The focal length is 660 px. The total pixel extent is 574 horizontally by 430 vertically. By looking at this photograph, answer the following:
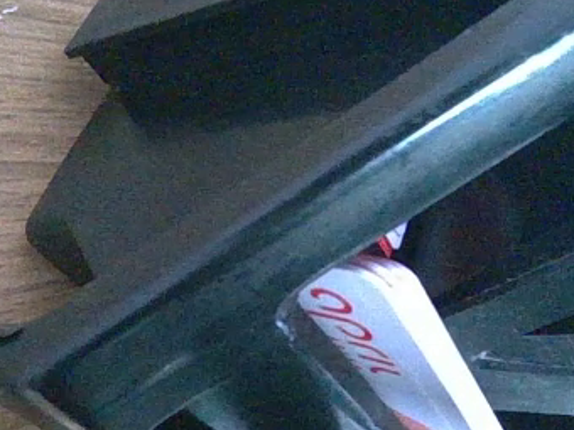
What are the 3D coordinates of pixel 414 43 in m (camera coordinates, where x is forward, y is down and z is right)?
(0.070, -0.017, 0.013)

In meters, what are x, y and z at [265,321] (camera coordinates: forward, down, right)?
(0.060, 0.010, -0.002)

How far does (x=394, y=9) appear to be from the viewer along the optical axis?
0.074 m

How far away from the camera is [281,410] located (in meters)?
0.072

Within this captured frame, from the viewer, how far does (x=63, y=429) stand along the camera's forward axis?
6.2 centimetres

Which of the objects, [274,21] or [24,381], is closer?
[24,381]

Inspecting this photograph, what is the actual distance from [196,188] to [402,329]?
27 mm

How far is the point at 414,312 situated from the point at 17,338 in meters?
0.039

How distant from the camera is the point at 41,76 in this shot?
9.6cm

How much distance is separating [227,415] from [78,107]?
56mm

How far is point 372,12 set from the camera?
0.075 meters

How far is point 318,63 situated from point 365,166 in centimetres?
2.4

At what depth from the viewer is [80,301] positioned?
0.058 metres

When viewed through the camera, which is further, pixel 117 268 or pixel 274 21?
pixel 274 21

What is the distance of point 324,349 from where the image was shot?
70 mm

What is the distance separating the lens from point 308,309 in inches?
2.69

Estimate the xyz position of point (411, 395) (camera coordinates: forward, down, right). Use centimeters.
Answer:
(8.0, 2.2, 1.5)

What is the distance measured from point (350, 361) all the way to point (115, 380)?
0.029m

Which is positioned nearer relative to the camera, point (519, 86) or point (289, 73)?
point (519, 86)

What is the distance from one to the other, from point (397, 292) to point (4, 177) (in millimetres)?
57

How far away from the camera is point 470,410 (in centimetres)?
8.0
